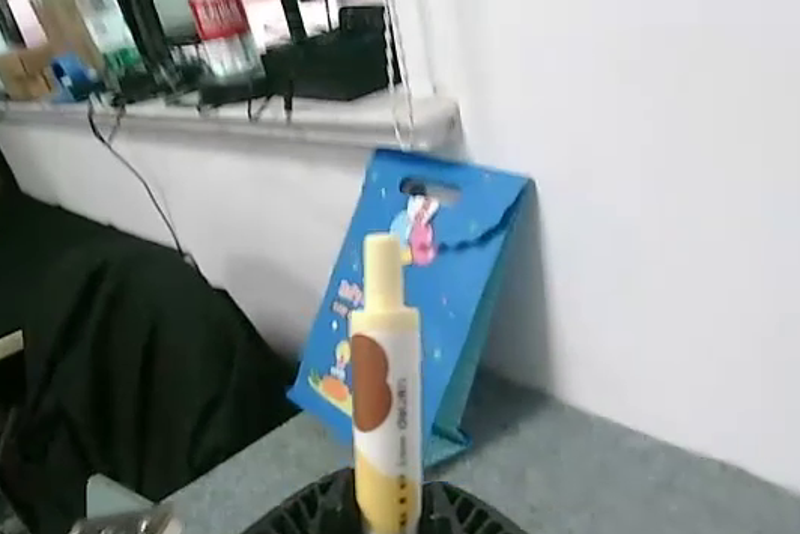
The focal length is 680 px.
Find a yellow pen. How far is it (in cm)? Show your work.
Pixel: (382, 468)
Endpoints: (355, 479), (421, 476)
Span in pixels = √((421 − 355)² + (479 − 476)²) = 66 px
Real span ≈ 1.2 cm
Distance from the camera = focal length × real span / span in pixels = 680 × 1.2 / 66 = 12.4 cm
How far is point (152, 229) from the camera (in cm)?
125.7
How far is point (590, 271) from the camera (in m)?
0.534
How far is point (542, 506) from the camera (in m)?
0.523
